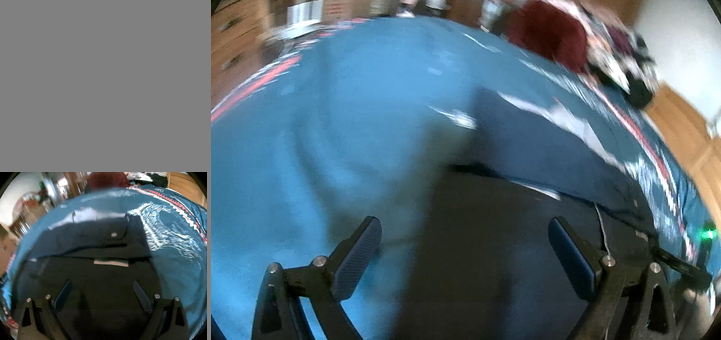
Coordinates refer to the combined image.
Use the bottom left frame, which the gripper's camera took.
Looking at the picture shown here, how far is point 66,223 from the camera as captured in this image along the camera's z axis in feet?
1.03

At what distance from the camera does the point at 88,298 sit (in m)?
0.13

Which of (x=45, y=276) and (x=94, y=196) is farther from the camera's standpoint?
(x=94, y=196)

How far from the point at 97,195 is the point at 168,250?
776 millimetres

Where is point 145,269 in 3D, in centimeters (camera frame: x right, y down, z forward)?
(8.5, 2.3, 14.5)

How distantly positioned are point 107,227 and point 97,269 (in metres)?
0.14

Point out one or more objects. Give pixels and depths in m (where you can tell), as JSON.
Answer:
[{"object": "garment", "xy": [110, 282], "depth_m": 0.145}, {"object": "small pale button", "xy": [114, 234], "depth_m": 0.212}, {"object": "grey label", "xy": [111, 262], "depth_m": 0.170}, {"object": "blanket", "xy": [174, 269]}]

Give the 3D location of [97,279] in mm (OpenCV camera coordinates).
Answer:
(-10, 41, 152)

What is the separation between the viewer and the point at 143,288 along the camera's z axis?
0.08 metres

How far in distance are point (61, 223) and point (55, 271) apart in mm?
281

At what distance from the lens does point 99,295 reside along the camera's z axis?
13.2 cm

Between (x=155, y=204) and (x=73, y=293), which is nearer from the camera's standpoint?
(x=73, y=293)

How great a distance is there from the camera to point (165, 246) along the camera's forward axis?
0.524 ft

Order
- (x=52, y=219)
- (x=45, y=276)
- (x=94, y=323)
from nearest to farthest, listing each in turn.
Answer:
(x=94, y=323) < (x=45, y=276) < (x=52, y=219)

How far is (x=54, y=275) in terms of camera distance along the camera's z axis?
173 millimetres

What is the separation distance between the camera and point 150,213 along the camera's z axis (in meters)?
0.24

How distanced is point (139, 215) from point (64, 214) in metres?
0.45

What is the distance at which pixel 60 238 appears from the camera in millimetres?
254
